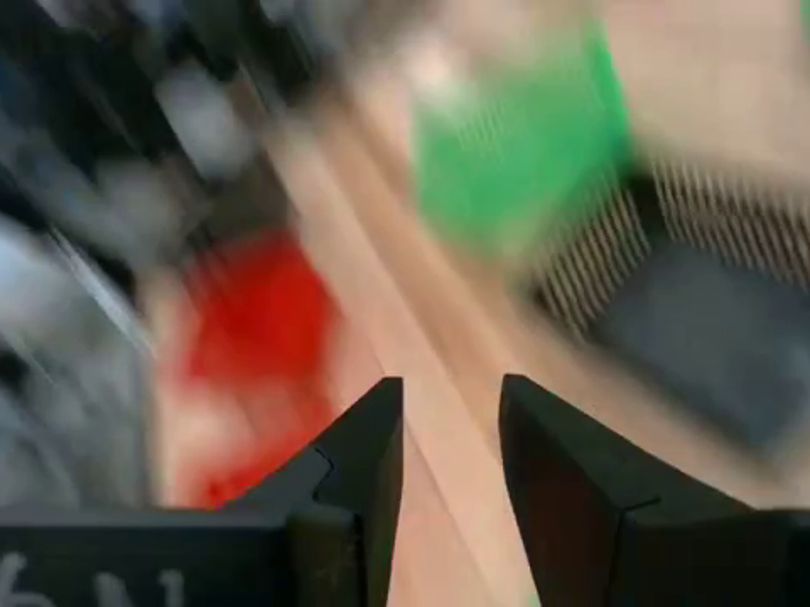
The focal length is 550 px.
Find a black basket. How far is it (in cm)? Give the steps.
Location: (719, 277)
Opposite edges: (652, 384), (777, 186)
Span in pixels = √((777 - 652)² + (384 - 186)²) = 234 px
Actual span ≈ 12.7 cm
Distance = focal length × actual span / span in pixels = 550 × 12.7 / 234 = 29.9 cm
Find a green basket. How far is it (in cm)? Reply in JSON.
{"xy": [517, 144], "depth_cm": 37.3}
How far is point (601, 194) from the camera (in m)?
0.35
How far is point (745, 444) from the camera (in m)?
0.25
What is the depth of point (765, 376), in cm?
25.8
